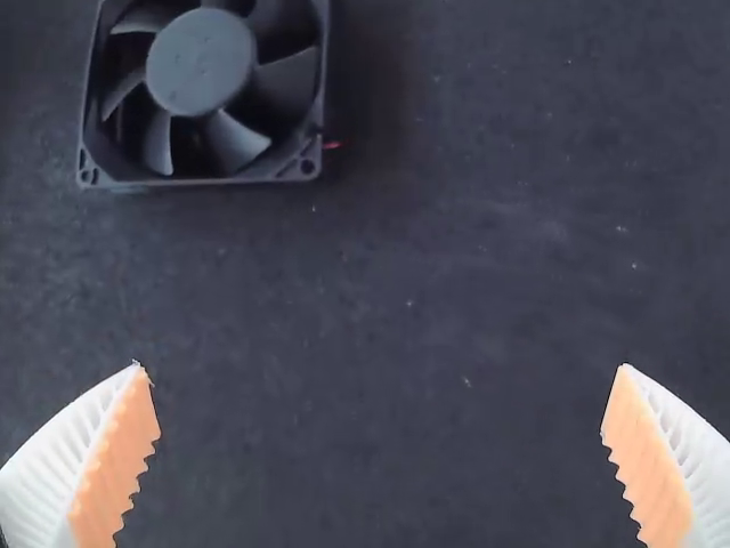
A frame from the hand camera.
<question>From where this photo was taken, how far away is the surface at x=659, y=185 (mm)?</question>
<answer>239 mm</answer>
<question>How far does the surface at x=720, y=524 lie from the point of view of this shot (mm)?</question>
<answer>80 mm</answer>
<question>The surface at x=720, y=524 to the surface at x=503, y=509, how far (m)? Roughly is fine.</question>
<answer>0.18 m</answer>
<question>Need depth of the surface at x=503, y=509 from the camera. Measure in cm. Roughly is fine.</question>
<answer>25 cm</answer>
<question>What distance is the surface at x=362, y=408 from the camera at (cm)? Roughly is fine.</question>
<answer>25 cm</answer>
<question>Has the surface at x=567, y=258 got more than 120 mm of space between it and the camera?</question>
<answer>Yes</answer>
